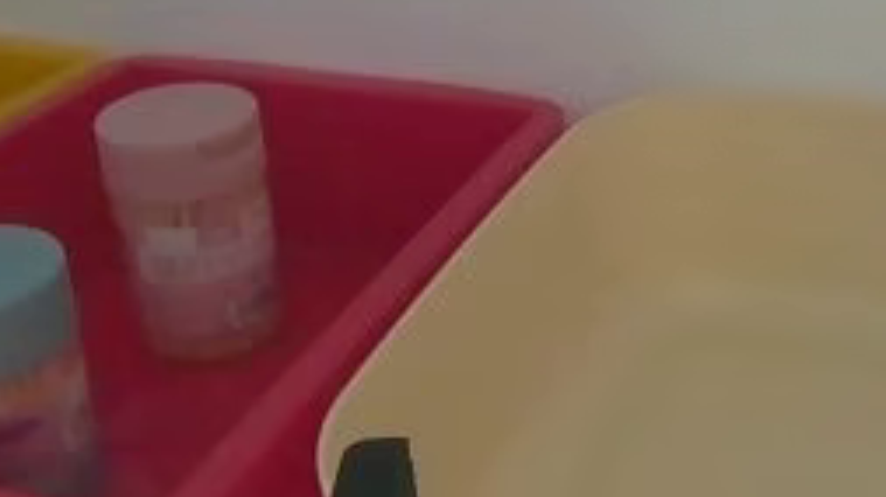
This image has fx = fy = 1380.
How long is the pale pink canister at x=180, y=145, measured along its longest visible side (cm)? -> 8.7 centimeters.
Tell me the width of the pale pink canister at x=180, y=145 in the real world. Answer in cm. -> 4.3 centimeters.
